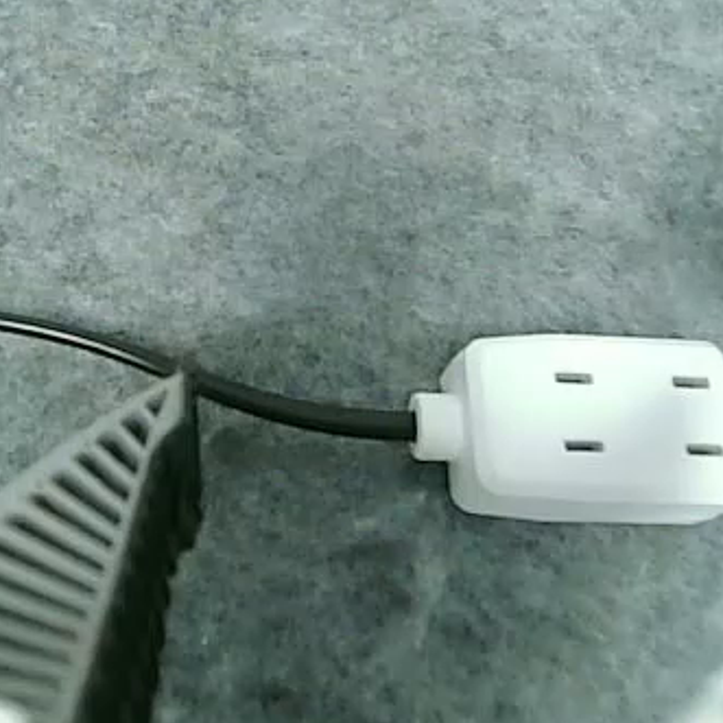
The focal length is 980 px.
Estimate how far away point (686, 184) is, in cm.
21.7
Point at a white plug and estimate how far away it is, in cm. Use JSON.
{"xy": [555, 427], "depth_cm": 16.6}
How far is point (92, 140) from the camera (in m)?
0.196
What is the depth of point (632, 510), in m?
0.169
